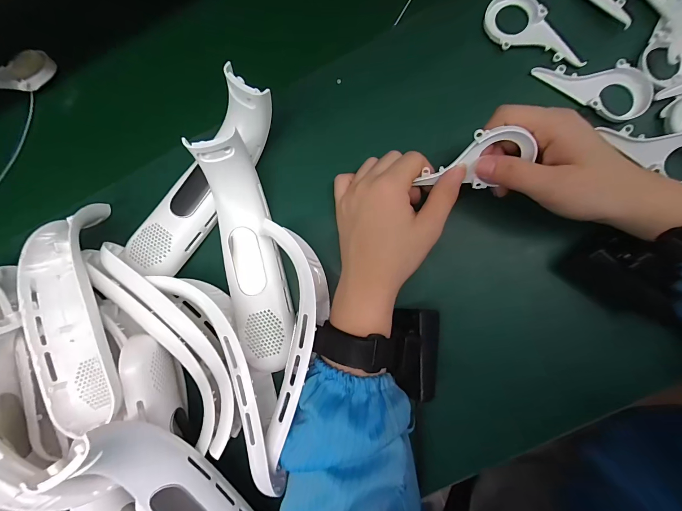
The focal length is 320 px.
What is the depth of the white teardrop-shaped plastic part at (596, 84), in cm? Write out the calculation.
Edges: (540, 67), (629, 120)
True span ≈ 8.6 cm
Apparent span = sqrt((629 - 540)^2 + (120 - 67)^2) = 104 px
Distance = focal length * true span / apparent span = 320 * 8.6 / 104 = 26.5 cm
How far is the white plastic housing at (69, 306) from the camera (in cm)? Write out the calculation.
Edges: (62, 219), (75, 438)
True span ≈ 18.3 cm
Apparent span = sqrt((75 - 62)^2 + (438 - 219)^2) = 219 px
Distance = focal length * true span / apparent span = 320 * 18.3 / 219 = 26.7 cm
